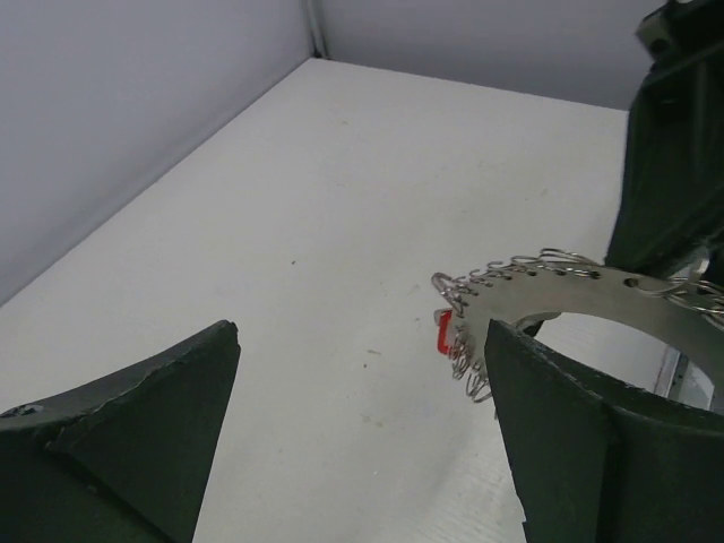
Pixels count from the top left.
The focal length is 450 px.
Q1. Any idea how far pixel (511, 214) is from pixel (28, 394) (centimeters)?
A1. My estimate is 58 cm.

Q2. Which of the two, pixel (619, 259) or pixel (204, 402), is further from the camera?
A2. Pixel (619, 259) sits farther back.

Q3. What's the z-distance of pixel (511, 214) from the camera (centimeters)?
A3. The depth is 53 cm.

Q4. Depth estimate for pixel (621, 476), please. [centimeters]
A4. It's 7 cm away.

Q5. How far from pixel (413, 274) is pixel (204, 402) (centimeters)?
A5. The distance is about 39 cm.

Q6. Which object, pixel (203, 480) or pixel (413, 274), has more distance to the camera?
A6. Pixel (413, 274) is deeper.

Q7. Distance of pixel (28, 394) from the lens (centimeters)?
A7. Roughly 48 cm from the viewpoint.

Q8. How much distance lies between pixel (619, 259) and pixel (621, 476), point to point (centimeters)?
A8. Estimated: 10 cm.

